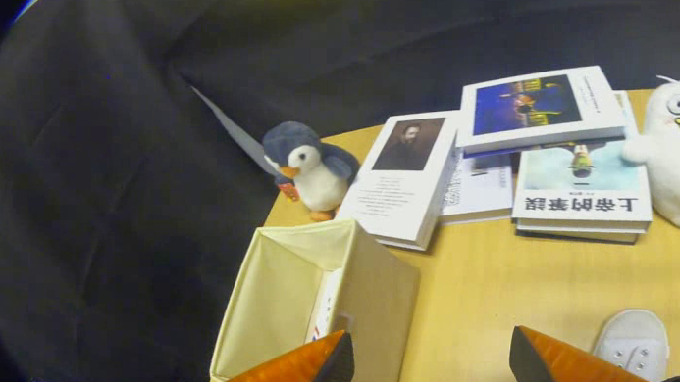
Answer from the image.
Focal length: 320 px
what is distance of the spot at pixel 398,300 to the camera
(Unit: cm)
The depth is 40.0 centimetres.
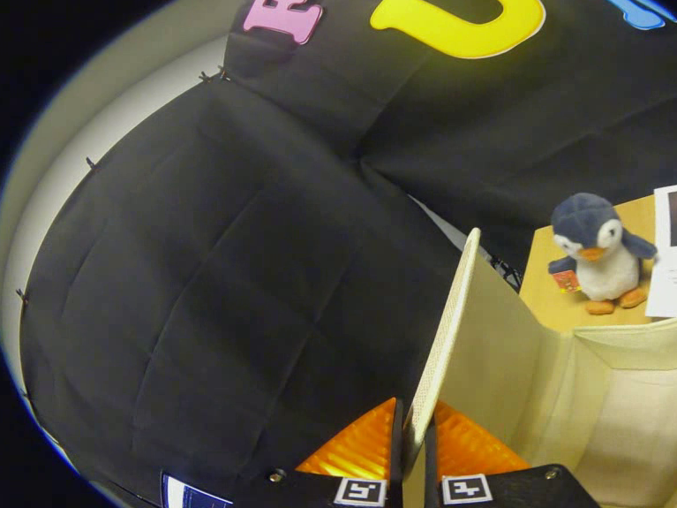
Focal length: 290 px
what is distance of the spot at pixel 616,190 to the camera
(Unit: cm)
The depth is 43.6 centimetres.
